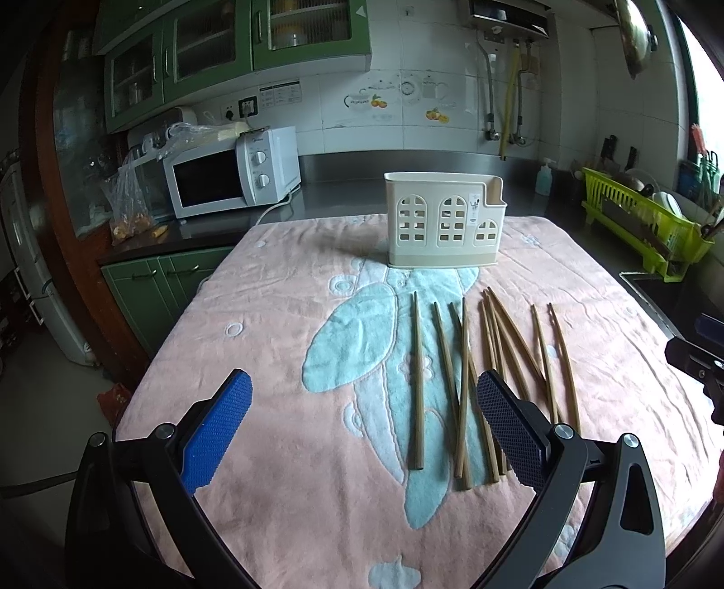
### Say the depth of the empty cream holder. Roughly is fine.
41 centimetres

### At which pixel can you see the towel-covered bench, and how far away, in cm?
<280, 290>, 41 centimetres

### How far from the camera would you say the spot at <412, 281> is? Roughly is fine.
42 centimetres

### How much further from the lens than the spot at <436, 238> is the spot at <317, 110>? Roughly is fine.
54 centimetres

